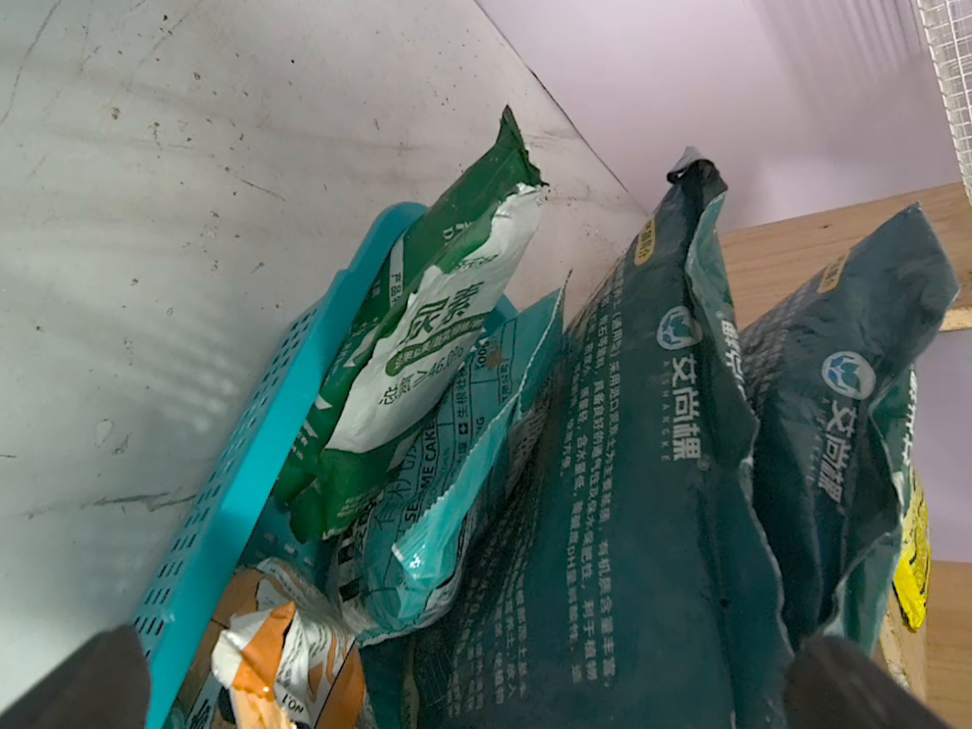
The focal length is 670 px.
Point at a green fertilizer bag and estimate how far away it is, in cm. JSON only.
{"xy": [444, 277], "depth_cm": 23.3}
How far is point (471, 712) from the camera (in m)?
0.24
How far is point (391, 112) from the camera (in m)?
0.48
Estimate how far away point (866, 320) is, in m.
0.26
